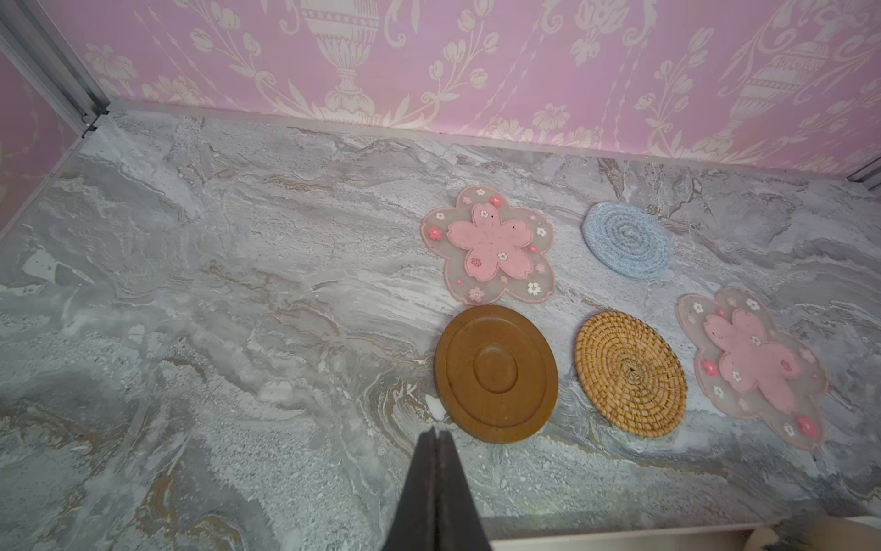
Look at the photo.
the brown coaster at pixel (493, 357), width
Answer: 0.109 m
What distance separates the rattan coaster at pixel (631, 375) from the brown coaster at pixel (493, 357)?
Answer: 0.132 m
